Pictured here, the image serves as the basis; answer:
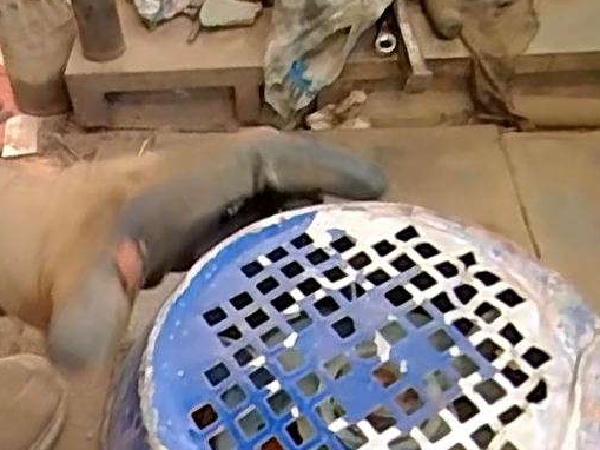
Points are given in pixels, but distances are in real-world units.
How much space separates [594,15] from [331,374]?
2.700 ft

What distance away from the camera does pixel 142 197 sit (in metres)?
0.318

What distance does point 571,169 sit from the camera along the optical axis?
0.883 metres

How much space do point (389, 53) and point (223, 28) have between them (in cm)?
20.1

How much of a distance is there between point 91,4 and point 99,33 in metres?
0.041

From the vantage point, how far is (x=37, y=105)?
3.151ft

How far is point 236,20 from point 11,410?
52.1 cm

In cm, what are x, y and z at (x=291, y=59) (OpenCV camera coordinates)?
(-1.2, -18.5, 87.6)

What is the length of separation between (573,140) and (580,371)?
720 mm

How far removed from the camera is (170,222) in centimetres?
32.5

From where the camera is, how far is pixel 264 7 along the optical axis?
0.941 meters

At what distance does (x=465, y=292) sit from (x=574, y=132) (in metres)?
0.721

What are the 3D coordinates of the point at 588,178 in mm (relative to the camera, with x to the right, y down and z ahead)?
(305, -51, 874)

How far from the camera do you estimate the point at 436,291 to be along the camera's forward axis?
0.841 feet

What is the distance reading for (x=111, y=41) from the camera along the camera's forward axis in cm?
88.3

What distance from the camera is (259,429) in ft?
0.747

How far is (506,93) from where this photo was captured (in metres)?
0.912

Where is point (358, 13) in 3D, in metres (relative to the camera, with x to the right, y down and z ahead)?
(0.061, -0.230, 0.855)
